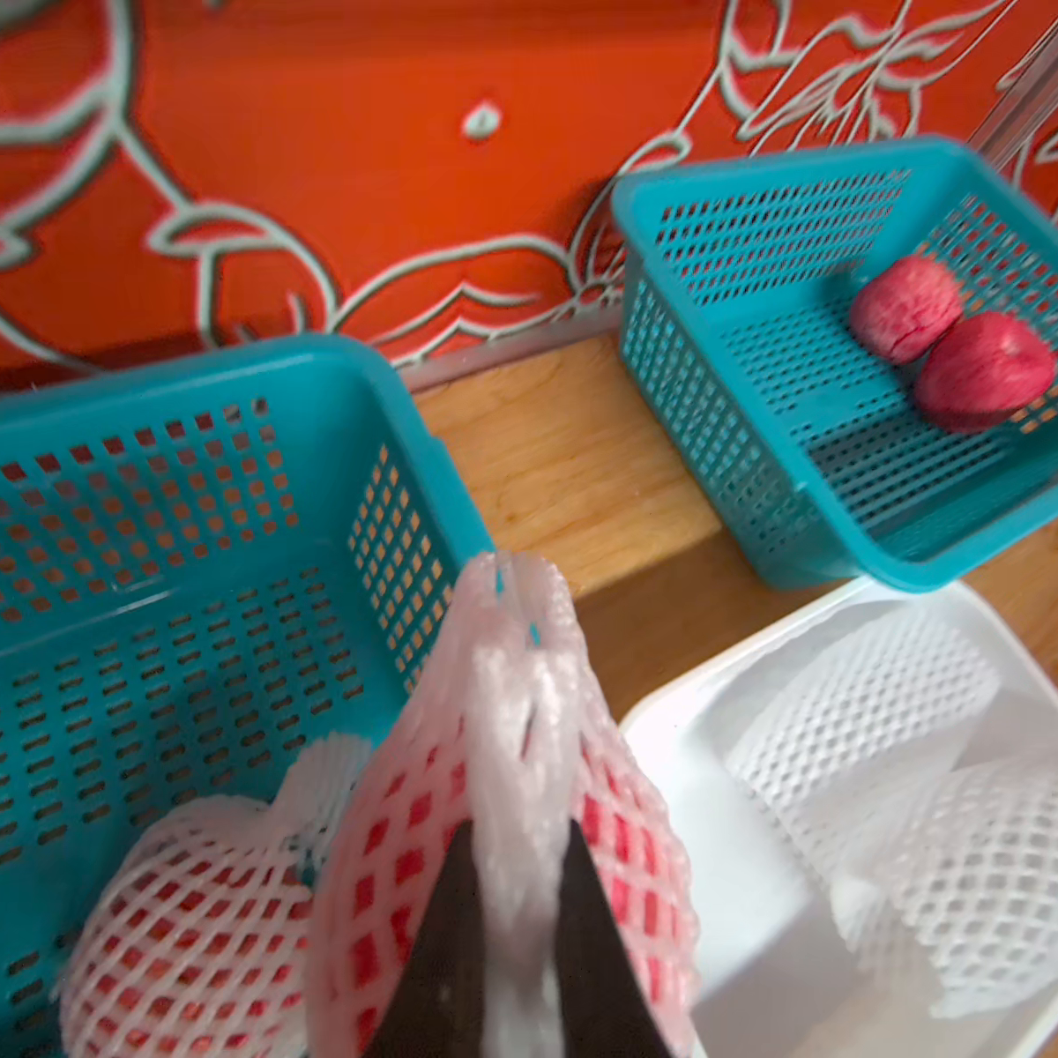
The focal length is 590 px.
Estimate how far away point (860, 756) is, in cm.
27.2
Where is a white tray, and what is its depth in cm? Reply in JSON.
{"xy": [786, 989], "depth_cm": 26.4}
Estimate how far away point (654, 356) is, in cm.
37.1
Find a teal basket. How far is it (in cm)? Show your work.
Position in the image: (697, 218)
Edges: (782, 155), (1023, 537)
Span in pixels = sqrt((1023 - 782)^2 + (537 - 155)^2) = 452 px
Physical span: about 26.8 cm
Depth = focal length * physical span / span in pixels = 590 * 26.8 / 452 = 35.0 cm
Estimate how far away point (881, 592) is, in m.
0.299
